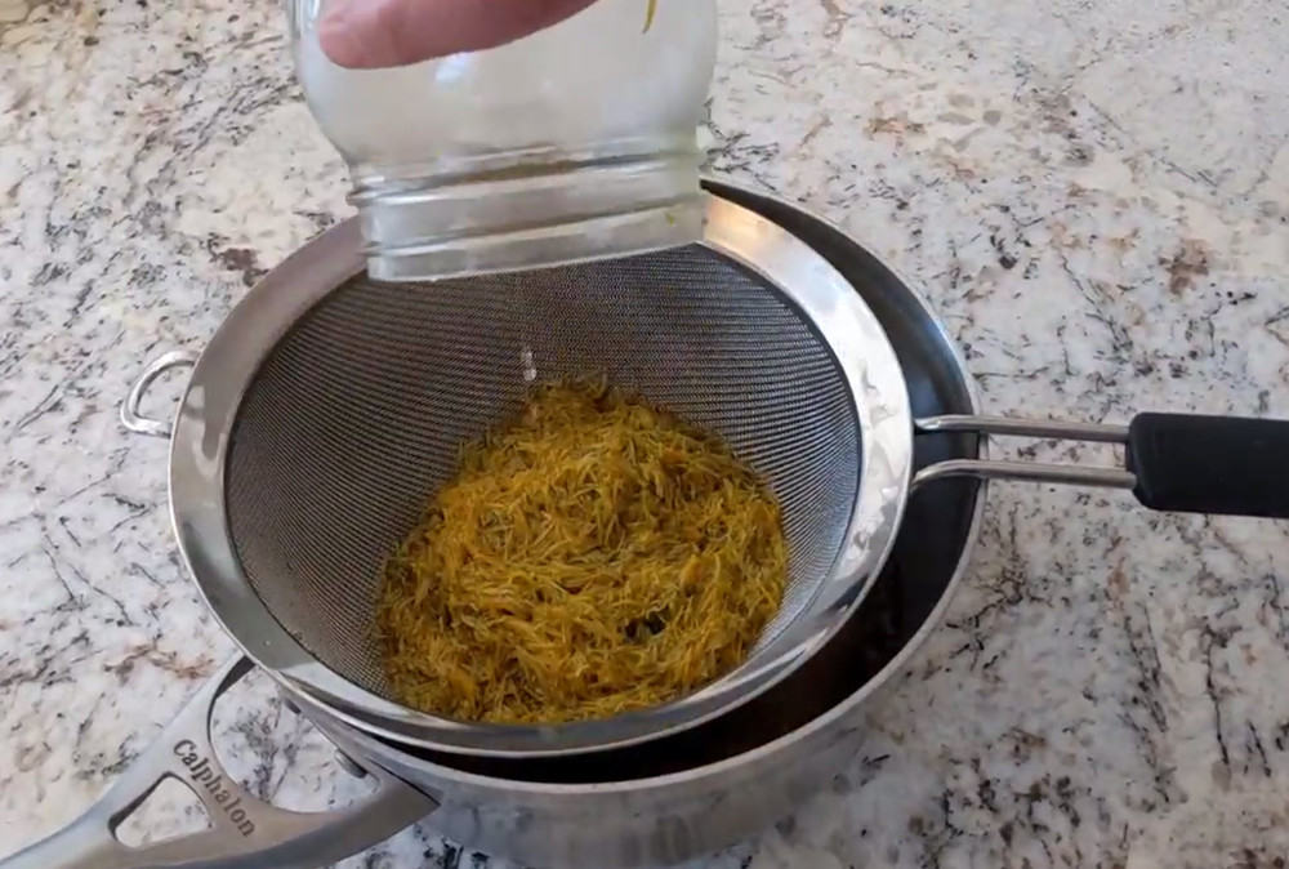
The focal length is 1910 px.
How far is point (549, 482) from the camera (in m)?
0.522
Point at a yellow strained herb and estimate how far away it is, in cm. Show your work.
Location: (583, 565)
Edges: (382, 642), (768, 495)
Size in the image = √((768 - 382)² + (642 - 495)²) = 413 px
True size ≈ 11.0 cm
Distance = focal length × true size / size in the image = 1910 × 11.0 / 413 = 50.9 cm
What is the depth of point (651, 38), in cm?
40.5
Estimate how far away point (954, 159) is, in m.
0.609
